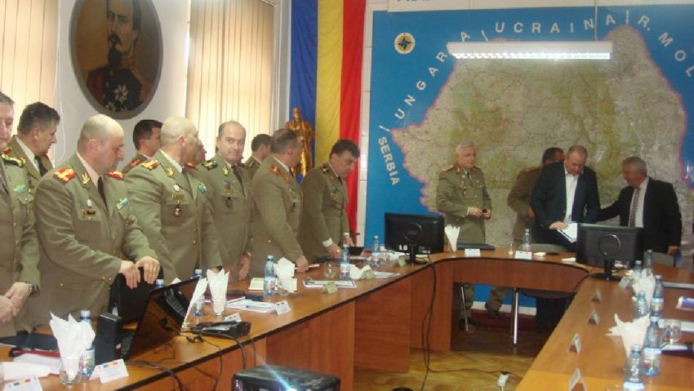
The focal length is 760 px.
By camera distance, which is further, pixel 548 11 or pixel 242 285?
pixel 548 11

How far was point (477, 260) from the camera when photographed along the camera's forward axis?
571cm

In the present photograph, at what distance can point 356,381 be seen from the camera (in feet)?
15.6

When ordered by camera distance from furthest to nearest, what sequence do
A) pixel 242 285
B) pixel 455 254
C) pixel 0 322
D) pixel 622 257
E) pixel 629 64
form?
1. pixel 629 64
2. pixel 455 254
3. pixel 622 257
4. pixel 242 285
5. pixel 0 322

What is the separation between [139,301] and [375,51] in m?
5.60

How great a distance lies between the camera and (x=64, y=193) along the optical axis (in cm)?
302

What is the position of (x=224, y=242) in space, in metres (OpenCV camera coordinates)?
(-0.72, 0.28, 4.47)

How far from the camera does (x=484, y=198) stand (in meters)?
6.49

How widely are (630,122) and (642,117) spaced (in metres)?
0.11

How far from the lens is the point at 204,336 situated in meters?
2.81

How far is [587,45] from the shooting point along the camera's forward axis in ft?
18.9

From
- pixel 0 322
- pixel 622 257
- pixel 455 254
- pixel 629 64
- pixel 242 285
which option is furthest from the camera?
pixel 629 64

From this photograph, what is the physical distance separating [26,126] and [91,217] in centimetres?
116

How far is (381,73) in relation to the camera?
776 cm

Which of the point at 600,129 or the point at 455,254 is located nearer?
the point at 455,254

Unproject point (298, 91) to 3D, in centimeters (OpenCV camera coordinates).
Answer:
(-51, -111, 804)

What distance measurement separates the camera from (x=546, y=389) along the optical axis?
7.75ft

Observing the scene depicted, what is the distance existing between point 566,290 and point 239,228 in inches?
97.3

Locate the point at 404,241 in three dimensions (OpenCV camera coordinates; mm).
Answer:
(406, 322, 5348)

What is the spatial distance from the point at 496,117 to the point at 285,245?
11.4 feet

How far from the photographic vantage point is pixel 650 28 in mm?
6938

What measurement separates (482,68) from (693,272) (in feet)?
9.61

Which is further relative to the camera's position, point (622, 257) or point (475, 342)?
point (475, 342)
